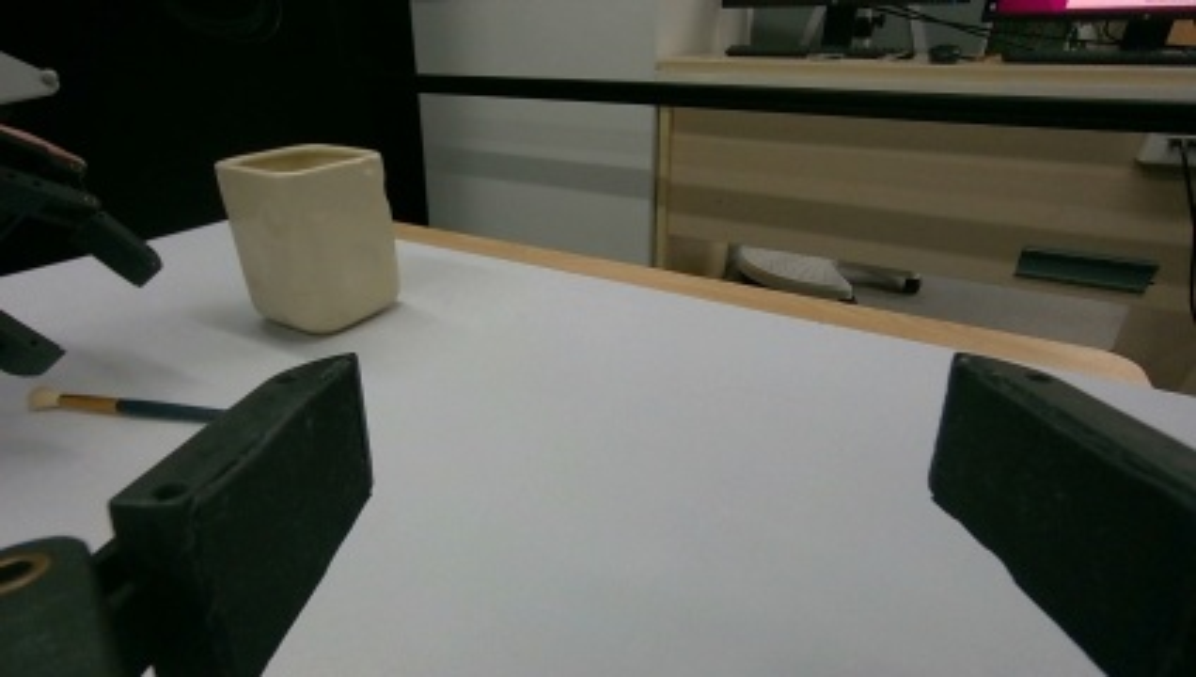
Need depth of the cup from the camera. In centimeters, please. Digits only.
35.2
how wide would u say the cup is
In centimeters, please. Digits only.
9.7
Could you work out the distance between the cup at (300, 190) and the makeup brush at (46, 399)? In centimeters, please. Digits only.
17.2
